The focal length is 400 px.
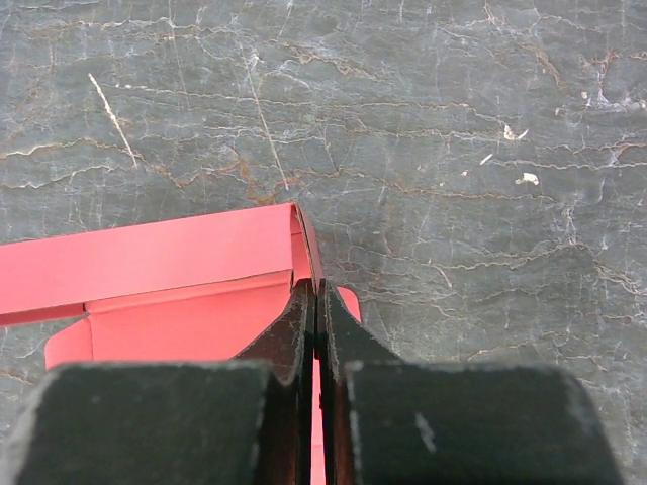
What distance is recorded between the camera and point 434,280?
19.4 centimetres

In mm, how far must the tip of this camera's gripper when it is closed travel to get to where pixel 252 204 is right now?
80

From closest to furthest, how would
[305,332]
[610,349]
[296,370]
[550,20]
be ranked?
[296,370] → [305,332] → [610,349] → [550,20]

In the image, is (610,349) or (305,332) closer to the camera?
(305,332)

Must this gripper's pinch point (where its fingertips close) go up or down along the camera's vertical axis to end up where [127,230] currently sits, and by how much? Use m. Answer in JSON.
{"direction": "up", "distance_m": 0.022}

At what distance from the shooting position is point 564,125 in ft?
0.644

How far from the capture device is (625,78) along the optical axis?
196 mm

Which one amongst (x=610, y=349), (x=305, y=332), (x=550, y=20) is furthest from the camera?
(x=550, y=20)

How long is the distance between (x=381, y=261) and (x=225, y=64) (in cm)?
14.2

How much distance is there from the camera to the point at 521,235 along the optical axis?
0.629 feet

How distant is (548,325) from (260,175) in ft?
0.529

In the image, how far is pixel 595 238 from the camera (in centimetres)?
18.7

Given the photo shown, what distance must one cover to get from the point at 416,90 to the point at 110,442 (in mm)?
213

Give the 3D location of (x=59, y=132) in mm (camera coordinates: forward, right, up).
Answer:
(232, -156, 65)

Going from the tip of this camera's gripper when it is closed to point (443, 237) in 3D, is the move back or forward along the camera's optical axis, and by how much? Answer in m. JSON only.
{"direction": "forward", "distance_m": 0.047}

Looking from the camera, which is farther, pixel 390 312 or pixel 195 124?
pixel 195 124

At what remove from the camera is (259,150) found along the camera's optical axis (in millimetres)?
215

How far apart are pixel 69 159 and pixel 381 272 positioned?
0.627 ft

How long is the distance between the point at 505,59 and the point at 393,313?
0.475 ft

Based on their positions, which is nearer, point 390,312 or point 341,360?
point 341,360

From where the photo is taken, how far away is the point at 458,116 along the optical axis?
204 millimetres

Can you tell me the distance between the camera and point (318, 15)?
0.221 metres

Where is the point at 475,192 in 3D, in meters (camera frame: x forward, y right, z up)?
(0.197, 0.077, 0.025)

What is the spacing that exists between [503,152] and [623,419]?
0.134 meters

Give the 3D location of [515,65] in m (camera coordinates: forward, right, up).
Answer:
(0.204, 0.101, 0.093)

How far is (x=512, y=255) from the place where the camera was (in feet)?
0.626

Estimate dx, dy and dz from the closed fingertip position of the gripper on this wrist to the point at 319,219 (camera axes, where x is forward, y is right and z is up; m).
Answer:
(0.056, 0.001, 0.030)
